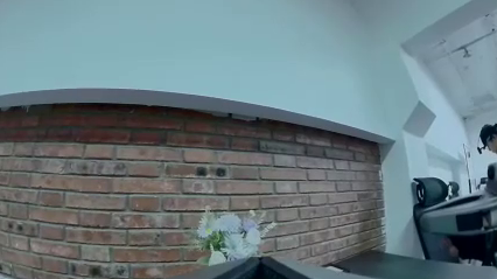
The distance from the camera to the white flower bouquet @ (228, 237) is 423 millimetres.
